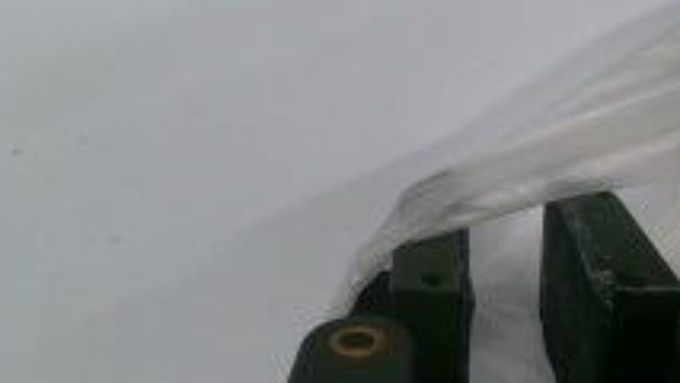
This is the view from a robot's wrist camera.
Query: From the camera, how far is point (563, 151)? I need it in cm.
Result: 10.5
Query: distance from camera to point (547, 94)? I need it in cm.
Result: 12.1
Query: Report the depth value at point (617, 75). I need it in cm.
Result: 11.6
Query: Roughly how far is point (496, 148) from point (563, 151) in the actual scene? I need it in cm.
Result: 1.1
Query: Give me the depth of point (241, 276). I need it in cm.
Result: 11.6
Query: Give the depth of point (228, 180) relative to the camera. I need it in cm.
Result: 12.4
